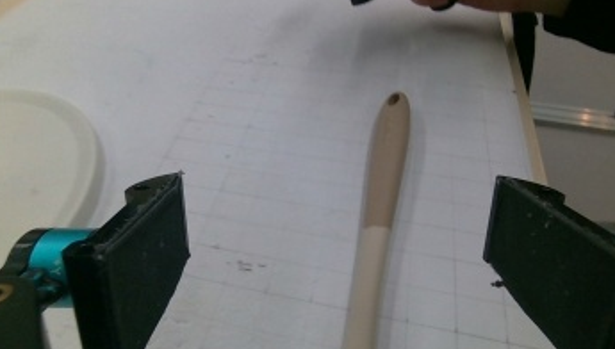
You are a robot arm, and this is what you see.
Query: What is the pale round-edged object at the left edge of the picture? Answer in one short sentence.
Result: It looks like a white plate or a similar flat, round item.
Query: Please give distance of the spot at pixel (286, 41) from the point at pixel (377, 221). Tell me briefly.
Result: My estimate is 20.7 cm.
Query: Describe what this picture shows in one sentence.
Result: A beige utensil handle with a hole at its end lies on a white surface marked with grid lines, between two black gripper fingers, with a pale round item at the left.
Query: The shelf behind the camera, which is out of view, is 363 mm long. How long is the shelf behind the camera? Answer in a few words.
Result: 363 mm
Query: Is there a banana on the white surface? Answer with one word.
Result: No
